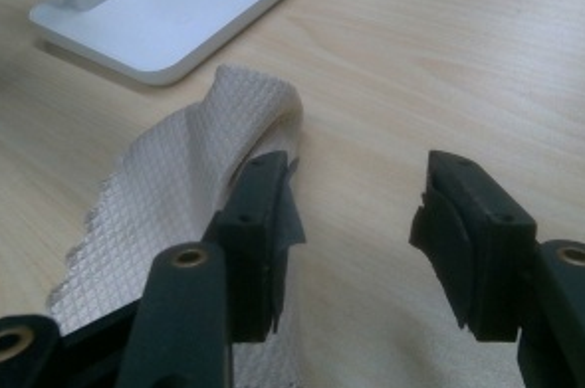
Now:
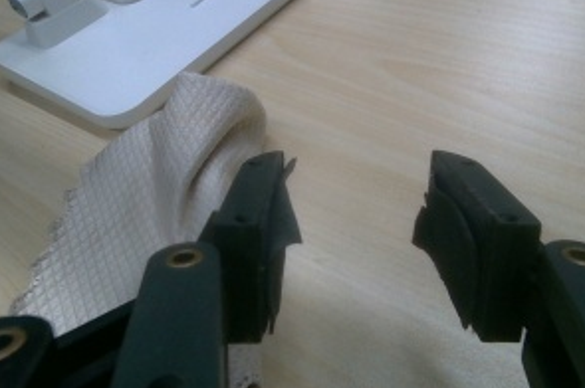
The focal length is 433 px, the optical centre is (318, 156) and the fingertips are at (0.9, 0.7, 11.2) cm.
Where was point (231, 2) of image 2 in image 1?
out of view
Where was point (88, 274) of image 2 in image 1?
[123, 266]
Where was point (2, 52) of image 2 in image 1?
[41, 13]
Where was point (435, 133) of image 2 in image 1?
[465, 133]
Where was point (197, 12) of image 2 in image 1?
out of view
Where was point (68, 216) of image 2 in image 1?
[103, 207]
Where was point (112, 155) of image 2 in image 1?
[147, 145]
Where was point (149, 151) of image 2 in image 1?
[186, 143]
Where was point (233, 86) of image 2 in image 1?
[275, 79]
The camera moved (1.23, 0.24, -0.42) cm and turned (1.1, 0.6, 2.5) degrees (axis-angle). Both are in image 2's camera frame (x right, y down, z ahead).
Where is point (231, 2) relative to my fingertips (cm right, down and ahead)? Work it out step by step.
Same point in image 1: out of view, so can't triangulate
Depth by eye: about 26.0 cm
Right of the camera = (x - centre x) * depth / focal length = (231 - 318) * 26.0 / 433 = -5.2 cm
Down from the camera = (y - centre y) * depth / focal length = (2 - 156) * 26.0 / 433 = -9.2 cm
From the fingertips = (right, down, depth) - fingertips = (-5.2, -9.2, 26.0) - (0.9, 0.7, 11.2) = (-6.1, -9.9, 14.8) cm
Between the fingers? no
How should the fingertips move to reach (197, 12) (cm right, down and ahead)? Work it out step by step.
Same point in image 1: out of view, so can't triangulate
Depth by eye: about 25.5 cm
Right of the camera = (x - centre x) * depth / focal length = (197 - 318) * 25.5 / 433 = -7.1 cm
Down from the camera = (y - centre y) * depth / focal length = (12 - 156) * 25.5 / 433 = -8.5 cm
From the fingertips = (right, down, depth) - fingertips = (-7.1, -8.5, 25.5) - (0.9, 0.7, 11.2) = (-8.0, -9.2, 14.3) cm
Between the fingers? no
